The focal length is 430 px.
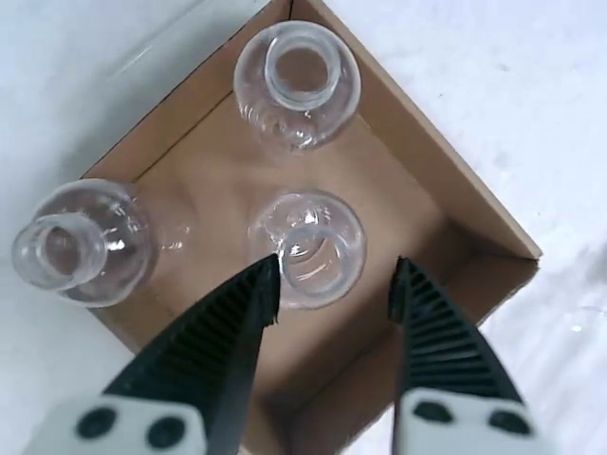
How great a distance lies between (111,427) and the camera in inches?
2.73

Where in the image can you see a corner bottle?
[296,85]

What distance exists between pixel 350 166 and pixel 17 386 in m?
0.210

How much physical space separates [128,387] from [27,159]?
191 millimetres

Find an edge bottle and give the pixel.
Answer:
(71, 242)

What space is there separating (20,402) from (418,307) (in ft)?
0.737

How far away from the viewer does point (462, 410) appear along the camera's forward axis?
0.251 feet

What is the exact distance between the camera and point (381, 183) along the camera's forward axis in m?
0.234

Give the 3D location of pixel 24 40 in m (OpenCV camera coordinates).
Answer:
(-0.149, -0.097, 0.219)

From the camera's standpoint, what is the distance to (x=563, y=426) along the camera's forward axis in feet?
0.797

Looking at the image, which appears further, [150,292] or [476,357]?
[150,292]

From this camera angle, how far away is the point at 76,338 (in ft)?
0.736

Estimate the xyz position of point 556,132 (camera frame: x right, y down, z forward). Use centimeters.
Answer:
(13.5, -5.3, 23.8)

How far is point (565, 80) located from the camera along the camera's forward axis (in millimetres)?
237

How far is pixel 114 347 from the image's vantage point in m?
0.226

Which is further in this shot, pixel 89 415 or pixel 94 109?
pixel 94 109

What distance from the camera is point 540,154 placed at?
237 millimetres

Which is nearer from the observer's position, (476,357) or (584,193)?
(476,357)
